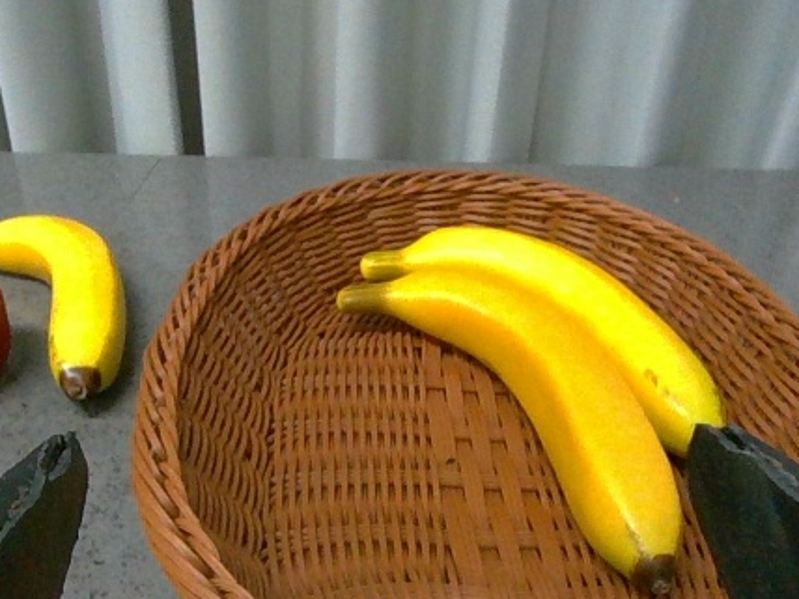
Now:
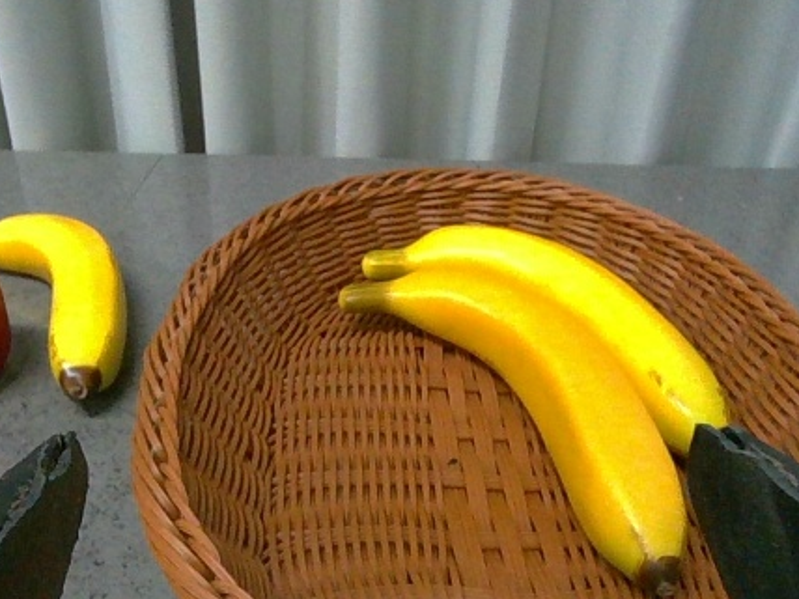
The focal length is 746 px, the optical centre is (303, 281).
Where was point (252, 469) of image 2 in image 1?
[251, 468]
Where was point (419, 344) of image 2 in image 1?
[417, 344]
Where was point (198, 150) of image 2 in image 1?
[197, 152]
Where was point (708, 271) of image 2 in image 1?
[704, 272]
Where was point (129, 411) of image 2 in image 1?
[129, 411]
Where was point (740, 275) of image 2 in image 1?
[735, 276]
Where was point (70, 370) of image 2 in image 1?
[69, 371]
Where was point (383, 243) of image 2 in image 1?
[381, 244]
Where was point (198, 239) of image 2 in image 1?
[197, 241]
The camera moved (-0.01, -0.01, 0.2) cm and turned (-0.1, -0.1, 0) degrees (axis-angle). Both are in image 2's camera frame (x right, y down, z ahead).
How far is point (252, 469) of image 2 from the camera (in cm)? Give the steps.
Same point in image 1: (251, 468)
Lens distortion: small
Without the rotation = (251, 468) rotated by (0.1, 0.1, 0) degrees = (252, 467)
Parallax in y = 467 - 469 = -2 px, too small to triangulate
Depth ≈ 29.5 cm
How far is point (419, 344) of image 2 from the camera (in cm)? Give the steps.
Same point in image 1: (417, 344)
Lens distortion: small
Without the rotation = (417, 344) rotated by (0.1, 0.1, 0) degrees = (418, 343)
Parallax in x = 418 - 419 = -1 px, too small to triangulate
Depth ≈ 37.8 cm
